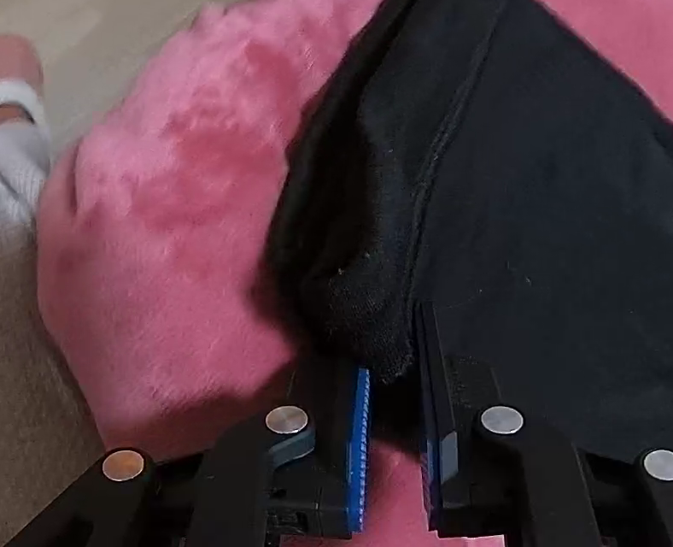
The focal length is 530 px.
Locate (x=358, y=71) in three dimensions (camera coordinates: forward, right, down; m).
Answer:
(0.160, 0.006, -0.065)

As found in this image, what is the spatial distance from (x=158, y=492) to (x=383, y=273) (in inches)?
2.47

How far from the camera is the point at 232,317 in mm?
109

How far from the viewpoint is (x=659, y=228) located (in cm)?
20.8

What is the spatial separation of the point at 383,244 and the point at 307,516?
62mm

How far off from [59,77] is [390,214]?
57.6 centimetres

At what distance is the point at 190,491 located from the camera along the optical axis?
0.232 feet

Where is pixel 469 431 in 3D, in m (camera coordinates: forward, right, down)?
(0.077, 0.020, 0.025)

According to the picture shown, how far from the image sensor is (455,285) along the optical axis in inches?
5.98

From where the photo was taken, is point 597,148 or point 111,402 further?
point 597,148

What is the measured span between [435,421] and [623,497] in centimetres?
3.2

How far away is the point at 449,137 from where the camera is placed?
160mm

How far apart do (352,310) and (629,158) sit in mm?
174

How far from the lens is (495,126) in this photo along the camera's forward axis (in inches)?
6.79

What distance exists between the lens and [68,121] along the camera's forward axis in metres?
0.533

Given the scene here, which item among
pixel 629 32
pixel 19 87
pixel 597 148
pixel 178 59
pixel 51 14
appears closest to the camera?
pixel 178 59

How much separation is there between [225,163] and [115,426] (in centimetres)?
6.5

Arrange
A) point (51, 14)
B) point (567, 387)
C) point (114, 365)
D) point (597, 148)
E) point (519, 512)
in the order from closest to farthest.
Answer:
1. point (519, 512)
2. point (114, 365)
3. point (567, 387)
4. point (597, 148)
5. point (51, 14)

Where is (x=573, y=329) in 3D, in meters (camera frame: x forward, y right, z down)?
(0.173, 0.083, 0.022)

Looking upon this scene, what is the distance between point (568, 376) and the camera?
16.9cm

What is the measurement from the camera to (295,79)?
162mm

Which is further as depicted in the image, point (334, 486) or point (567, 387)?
point (567, 387)

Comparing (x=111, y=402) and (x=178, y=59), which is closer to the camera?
(x=111, y=402)
